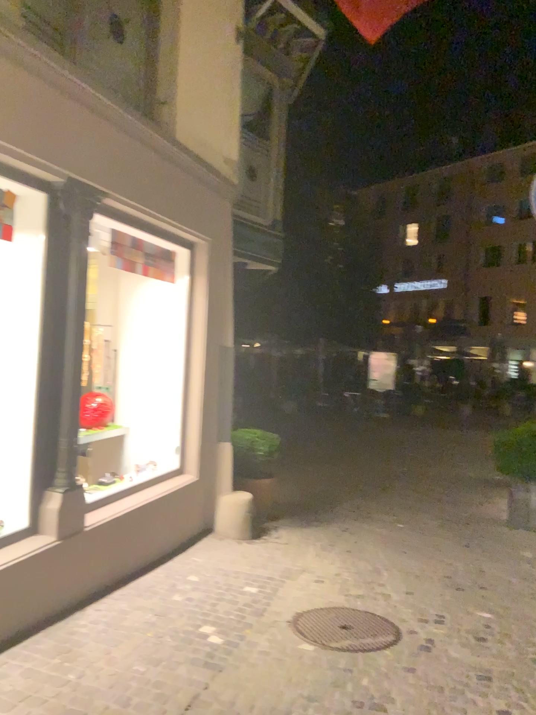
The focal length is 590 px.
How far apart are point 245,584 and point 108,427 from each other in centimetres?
167

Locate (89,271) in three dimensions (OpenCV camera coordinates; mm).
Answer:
(-1171, -519, 3920)

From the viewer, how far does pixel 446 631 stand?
392 centimetres

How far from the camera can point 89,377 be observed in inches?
155

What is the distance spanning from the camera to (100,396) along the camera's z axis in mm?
4008

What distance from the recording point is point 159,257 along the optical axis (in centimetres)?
497

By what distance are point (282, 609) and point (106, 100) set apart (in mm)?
3628

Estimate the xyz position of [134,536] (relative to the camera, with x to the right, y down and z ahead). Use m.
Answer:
(-1.00, 1.40, 4.47)

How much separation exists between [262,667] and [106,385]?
6.62 ft

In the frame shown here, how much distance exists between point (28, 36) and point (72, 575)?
3181 millimetres

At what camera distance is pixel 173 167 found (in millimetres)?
4711

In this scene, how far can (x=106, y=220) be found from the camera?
13.5 ft

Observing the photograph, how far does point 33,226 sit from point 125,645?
263cm

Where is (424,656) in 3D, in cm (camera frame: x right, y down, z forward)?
(94, 182, 354)

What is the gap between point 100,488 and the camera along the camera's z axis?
14.2ft

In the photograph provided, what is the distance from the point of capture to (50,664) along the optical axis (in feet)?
10.4

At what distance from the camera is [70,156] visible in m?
3.53
